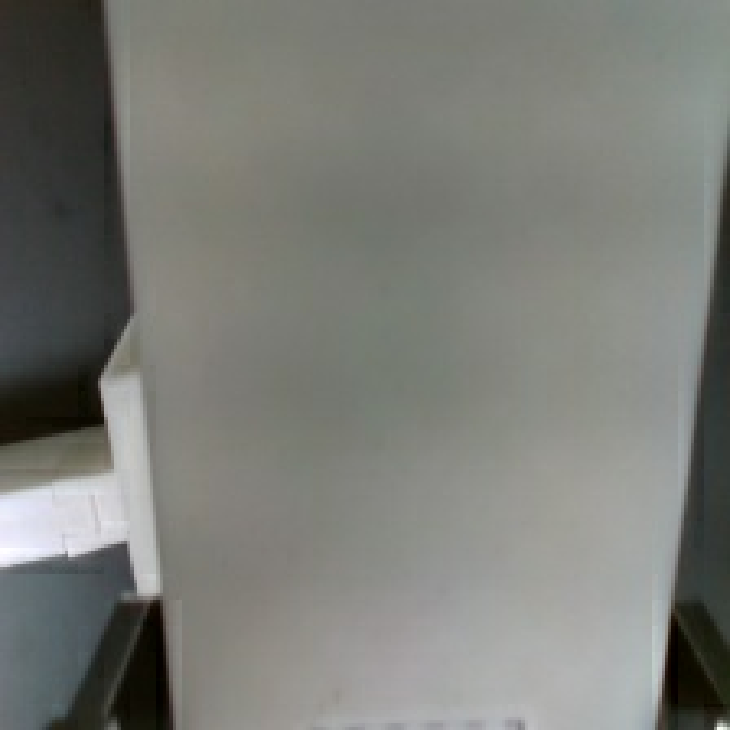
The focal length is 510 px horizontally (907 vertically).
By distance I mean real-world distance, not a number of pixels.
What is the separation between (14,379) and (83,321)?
37 millimetres

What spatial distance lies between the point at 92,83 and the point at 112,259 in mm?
42

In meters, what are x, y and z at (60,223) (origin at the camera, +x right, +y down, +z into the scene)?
(-0.135, -0.033, 0.225)

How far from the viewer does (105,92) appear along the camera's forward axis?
215 mm

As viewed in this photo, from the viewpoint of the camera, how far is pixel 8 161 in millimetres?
217

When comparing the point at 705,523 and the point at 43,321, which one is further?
the point at 705,523

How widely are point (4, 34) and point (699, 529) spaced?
14.40 inches

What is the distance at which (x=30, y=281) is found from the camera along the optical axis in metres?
0.229

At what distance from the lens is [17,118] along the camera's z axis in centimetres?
21.4

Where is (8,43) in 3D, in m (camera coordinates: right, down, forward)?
(-0.147, -0.072, 0.208)

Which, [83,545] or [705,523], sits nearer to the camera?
[83,545]

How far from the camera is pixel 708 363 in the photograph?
264 mm

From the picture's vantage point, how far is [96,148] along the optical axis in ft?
0.721

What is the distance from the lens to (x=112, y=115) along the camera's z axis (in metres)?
0.218

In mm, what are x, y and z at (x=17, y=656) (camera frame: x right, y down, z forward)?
(-182, 87, 266)

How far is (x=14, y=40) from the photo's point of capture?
0.208m

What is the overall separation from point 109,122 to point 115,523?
10.0 centimetres

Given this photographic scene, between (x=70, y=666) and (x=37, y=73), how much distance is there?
169 millimetres

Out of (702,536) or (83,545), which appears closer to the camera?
(83,545)

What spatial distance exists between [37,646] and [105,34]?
7.07 inches

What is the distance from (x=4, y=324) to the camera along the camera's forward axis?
232 mm
